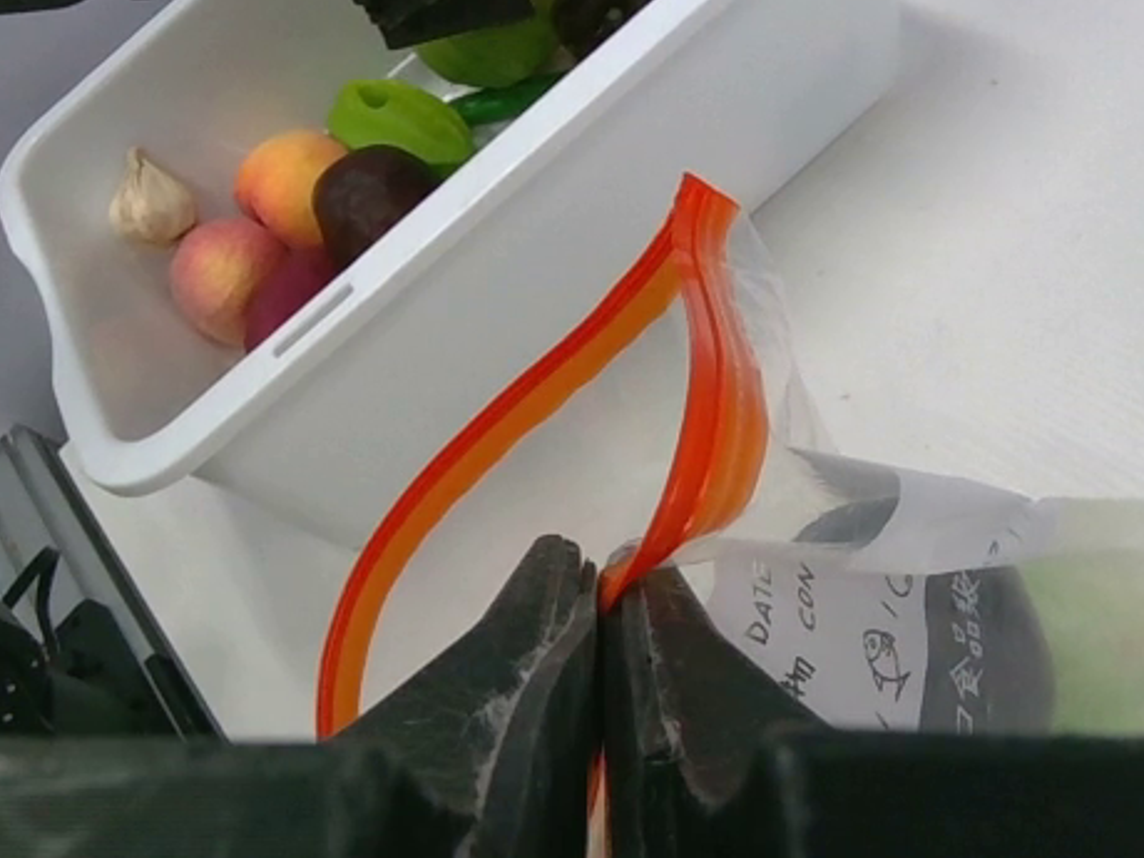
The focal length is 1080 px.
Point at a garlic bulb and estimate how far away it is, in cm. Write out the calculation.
Pixel: (155, 202)
Edges: (122, 236), (172, 174)
Apparent size = sqrt((172 - 122)^2 + (236 - 174)^2) = 80 px
Physical size ≈ 4.3 cm
Depth = focal length * physical size / apparent size = 1080 * 4.3 / 80 = 58.0 cm
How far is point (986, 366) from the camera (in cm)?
43.7
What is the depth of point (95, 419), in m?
0.407
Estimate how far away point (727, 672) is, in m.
0.100
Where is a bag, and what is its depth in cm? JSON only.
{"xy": [1070, 625], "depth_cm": 35.8}
